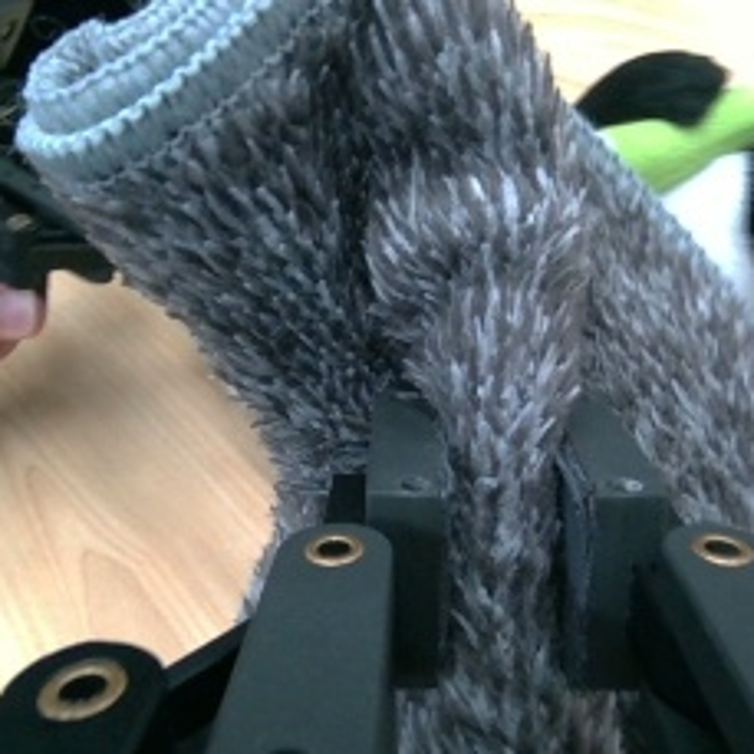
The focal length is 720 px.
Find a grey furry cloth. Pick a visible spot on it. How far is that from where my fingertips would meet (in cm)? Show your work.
Where the fingertips would meet: pixel (482, 436), depth ≈ 11.2 cm
Grey furry cloth: pixel (334, 172), depth ≈ 8.9 cm
Ahead = object depth − fingertip depth = 8.9 − 11.2 = -2.3 cm
Right of the fingertips ≈ -2.0 cm
Down from the fingertips ≈ -3.4 cm
Straight-line distance = √(ahead² + right² + down²) = √((-2.3)² + (-2.0)² + (-3.4)²) = 4.6 cm
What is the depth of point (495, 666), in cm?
8.3
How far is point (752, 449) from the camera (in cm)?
10.2
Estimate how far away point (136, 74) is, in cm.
7.9
